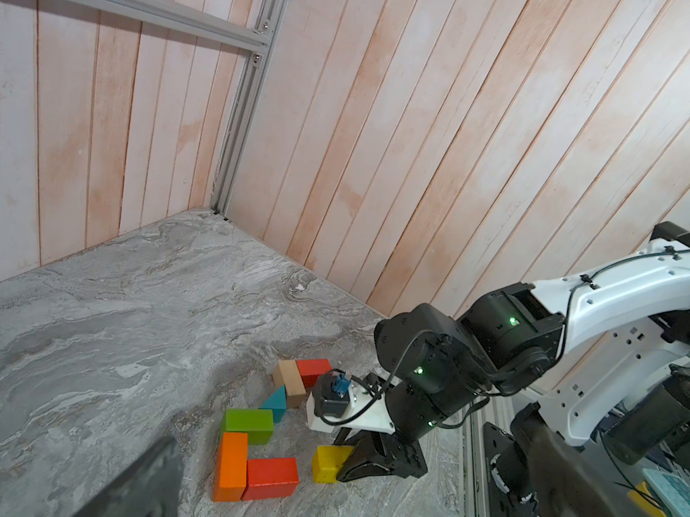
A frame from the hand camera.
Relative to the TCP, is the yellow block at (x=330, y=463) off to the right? No.
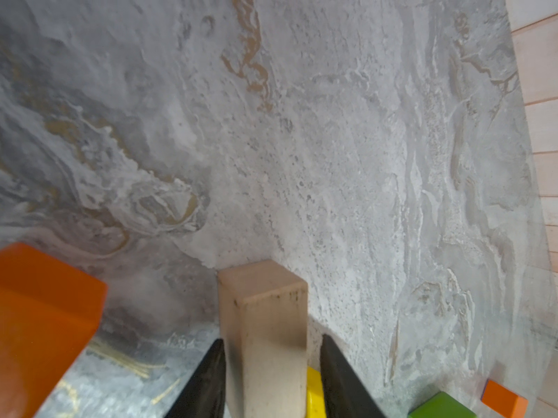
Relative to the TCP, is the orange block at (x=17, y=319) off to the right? No.
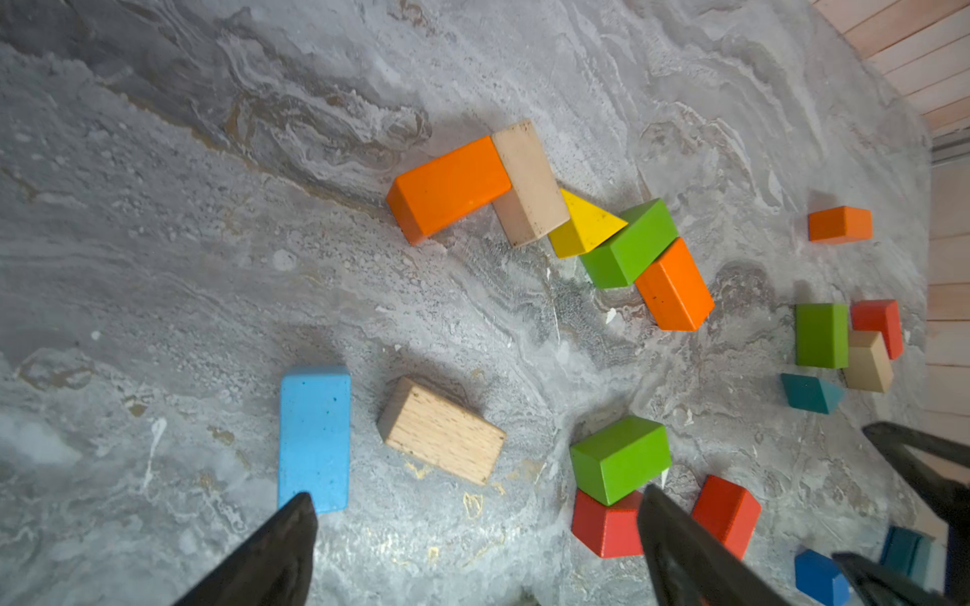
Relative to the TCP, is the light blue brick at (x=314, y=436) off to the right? No.
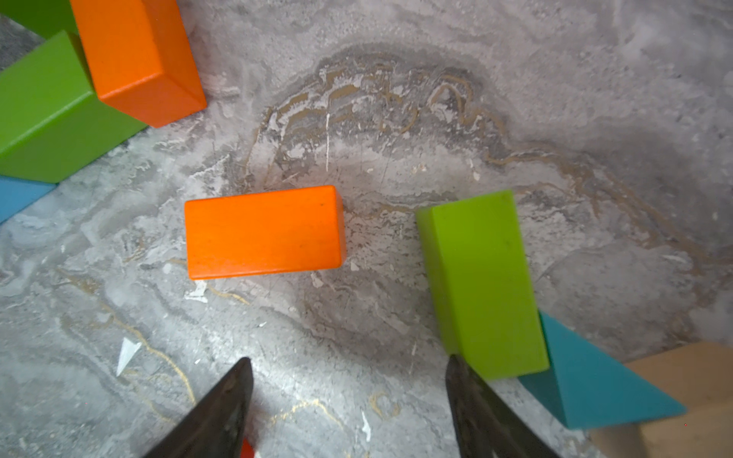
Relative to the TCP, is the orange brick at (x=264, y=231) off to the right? No.
